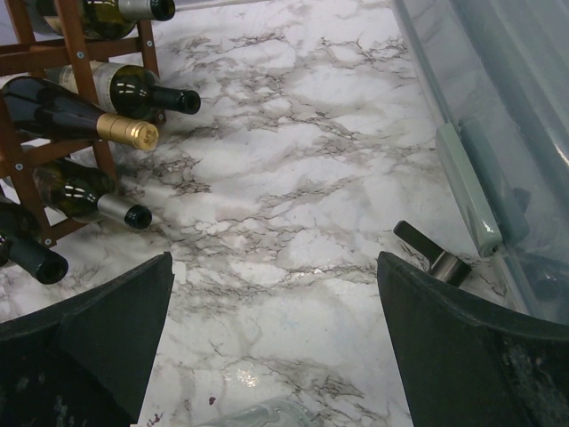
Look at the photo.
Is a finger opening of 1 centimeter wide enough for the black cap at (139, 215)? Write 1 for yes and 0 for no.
0
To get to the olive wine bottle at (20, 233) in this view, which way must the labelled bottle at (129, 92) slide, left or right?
left
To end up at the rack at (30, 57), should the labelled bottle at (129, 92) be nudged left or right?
left
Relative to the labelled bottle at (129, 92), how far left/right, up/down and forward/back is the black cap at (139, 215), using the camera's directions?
3.7 centimeters right, 16.1 centimeters down, 5.4 centimeters back
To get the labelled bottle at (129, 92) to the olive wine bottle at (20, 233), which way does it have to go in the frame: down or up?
down
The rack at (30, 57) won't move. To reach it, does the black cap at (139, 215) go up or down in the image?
up
